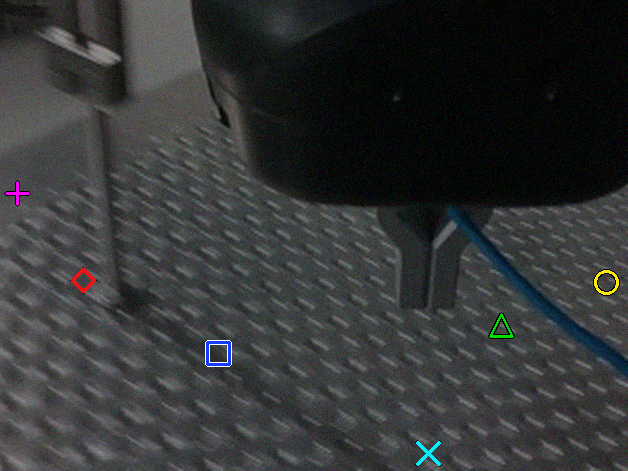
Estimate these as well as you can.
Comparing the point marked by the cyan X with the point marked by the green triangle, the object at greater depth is the point marked by the green triangle.
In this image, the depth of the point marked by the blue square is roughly 31.8cm.
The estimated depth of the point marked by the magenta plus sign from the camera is 39.3cm.
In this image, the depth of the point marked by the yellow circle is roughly 39.4cm.
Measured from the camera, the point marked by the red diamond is 34.6cm away.
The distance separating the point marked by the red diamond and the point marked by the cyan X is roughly 18.3cm.
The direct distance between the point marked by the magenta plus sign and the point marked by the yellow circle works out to 33.5cm.
